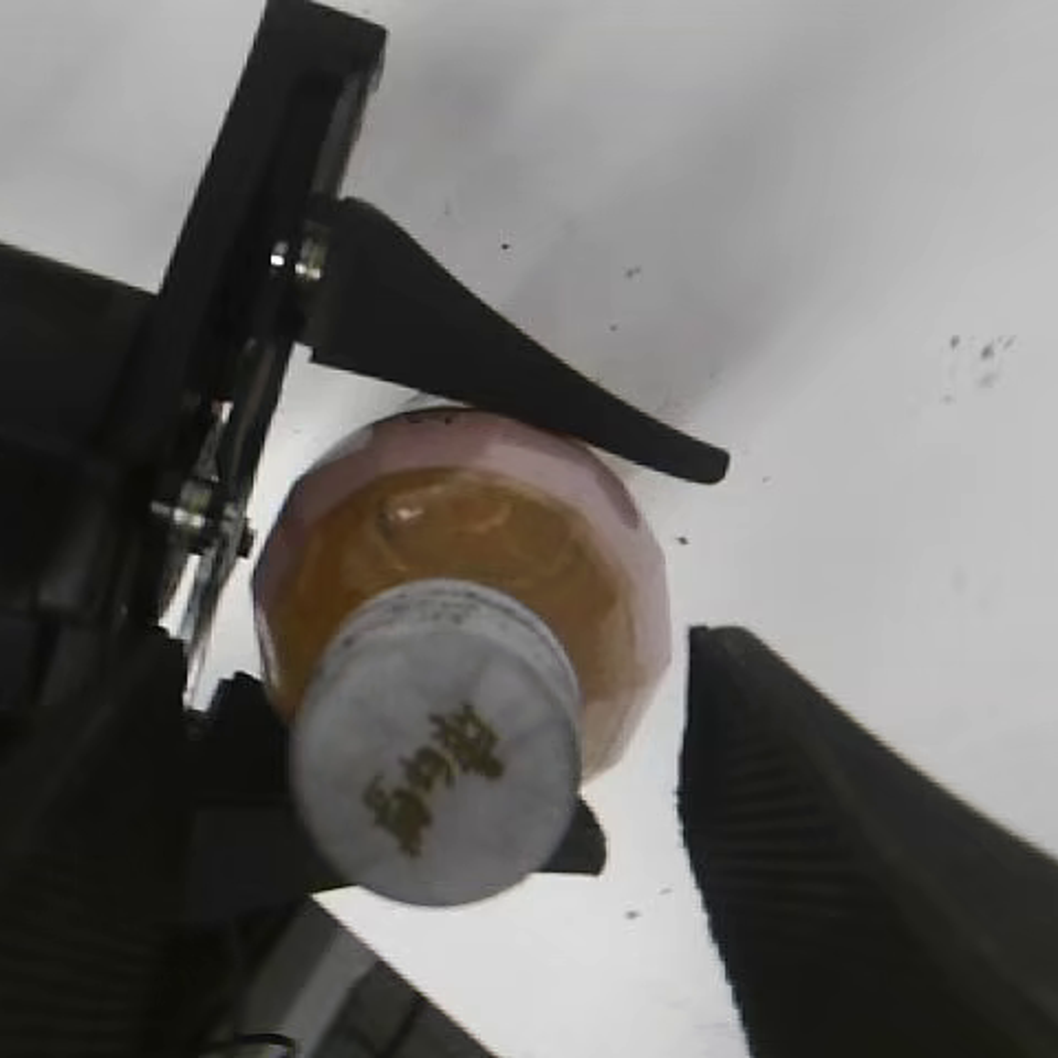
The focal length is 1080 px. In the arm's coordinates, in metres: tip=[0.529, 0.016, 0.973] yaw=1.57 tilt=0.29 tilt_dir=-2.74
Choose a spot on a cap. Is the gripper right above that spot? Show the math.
Cap: pixel (433, 770)
Where the gripper would land: (440, 713)
Offset right in the picture ≈ 0.001 m
Offset up in the picture ≈ 0.001 m
Picture right, in the arm's axes = (cos(yaw), sin(yaw)) = (cos(1.57), sin(1.57)) = (0.001, 1.000)
Picture up, in the arm's axes = (-sin(yaw), cos(yaw)) = (-1.000, 0.001)
Move = offset right × picture right + offset up × picture up = 0.001 × (0.001, 1.000) + 0.001 × (-1.000, 0.001) = (-0.001, 0.001) m
New position = tip + move = (0.529, 0.016) + (-0.001, 0.001) = (0.528, 0.017) m
Distance to move = √((-0.001)² + 0.001²) = 0.001 m
Lined up (within 0.02 m)? 0.001 < 0.02, so yes
